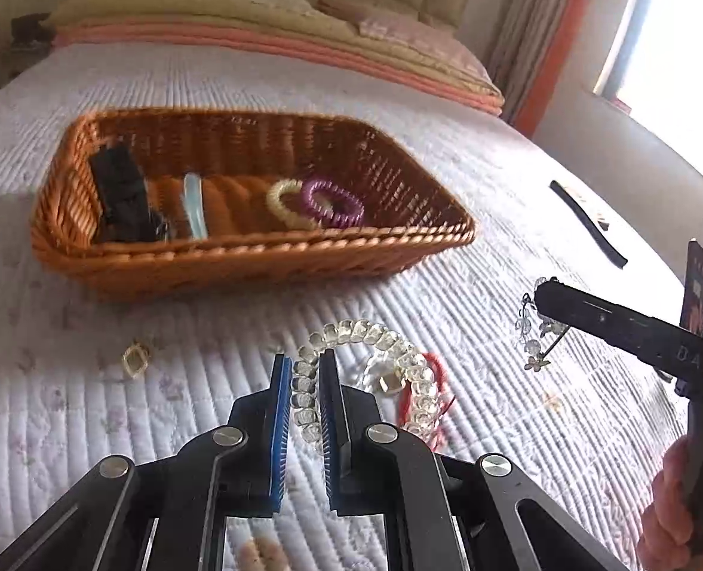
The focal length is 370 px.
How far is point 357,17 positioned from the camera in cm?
103.9

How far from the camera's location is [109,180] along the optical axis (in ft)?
0.526

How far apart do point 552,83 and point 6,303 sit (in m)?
2.404

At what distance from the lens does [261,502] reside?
0.067m

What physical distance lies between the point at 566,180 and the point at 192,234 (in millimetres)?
1169

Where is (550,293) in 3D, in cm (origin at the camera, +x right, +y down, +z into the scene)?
(10.2, 0.5, 16.9)

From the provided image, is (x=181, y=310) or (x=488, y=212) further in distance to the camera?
(x=488, y=212)

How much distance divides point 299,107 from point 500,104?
1306 millimetres

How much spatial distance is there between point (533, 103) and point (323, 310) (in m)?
2.190

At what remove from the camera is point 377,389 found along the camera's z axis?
0.697ft

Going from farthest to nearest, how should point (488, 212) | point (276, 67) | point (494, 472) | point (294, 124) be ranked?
1. point (276, 67)
2. point (488, 212)
3. point (294, 124)
4. point (494, 472)

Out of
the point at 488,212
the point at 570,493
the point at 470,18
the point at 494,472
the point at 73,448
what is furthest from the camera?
the point at 470,18

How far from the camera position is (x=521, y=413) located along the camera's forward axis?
0.769 ft

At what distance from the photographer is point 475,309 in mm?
308

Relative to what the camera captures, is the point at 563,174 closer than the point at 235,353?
No

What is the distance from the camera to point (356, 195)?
1.174 ft

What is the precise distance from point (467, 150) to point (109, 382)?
759mm

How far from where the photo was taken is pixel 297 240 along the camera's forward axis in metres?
0.185

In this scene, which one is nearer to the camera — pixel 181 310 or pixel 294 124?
pixel 181 310

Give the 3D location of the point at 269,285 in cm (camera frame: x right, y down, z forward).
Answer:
(-5.4, 0.0, 23.9)

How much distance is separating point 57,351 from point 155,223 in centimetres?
9.4

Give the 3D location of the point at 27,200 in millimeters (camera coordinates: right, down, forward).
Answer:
(-263, -69, 209)

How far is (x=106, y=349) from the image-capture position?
0.538 ft
